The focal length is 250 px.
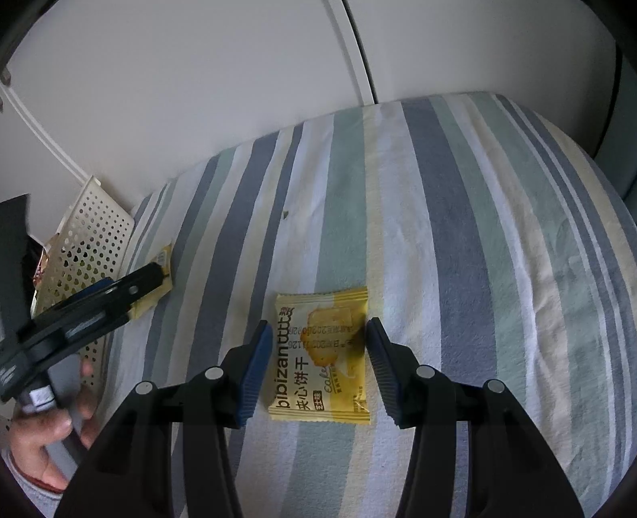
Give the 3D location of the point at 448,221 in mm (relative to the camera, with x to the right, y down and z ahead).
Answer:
(80, -23, 137)

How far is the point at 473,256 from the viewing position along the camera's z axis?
0.122 m

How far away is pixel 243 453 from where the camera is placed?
0.357ft

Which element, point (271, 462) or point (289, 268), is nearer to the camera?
point (271, 462)

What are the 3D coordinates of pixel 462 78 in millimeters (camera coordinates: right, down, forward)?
(156, -197, 181)

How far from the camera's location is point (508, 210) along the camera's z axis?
0.124 meters

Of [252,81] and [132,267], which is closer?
[252,81]

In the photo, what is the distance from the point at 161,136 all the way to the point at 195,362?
270mm

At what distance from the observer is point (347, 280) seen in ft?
0.467

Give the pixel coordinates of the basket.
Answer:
(90, 247)

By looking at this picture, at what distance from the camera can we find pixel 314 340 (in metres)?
0.122

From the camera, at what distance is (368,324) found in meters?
0.115

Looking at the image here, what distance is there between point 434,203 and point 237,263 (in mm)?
145

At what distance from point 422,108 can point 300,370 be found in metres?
0.240

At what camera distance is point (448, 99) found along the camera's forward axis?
18.5 cm

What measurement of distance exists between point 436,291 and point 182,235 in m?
0.226

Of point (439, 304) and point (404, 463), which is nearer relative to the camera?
point (404, 463)

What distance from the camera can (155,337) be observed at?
174 millimetres
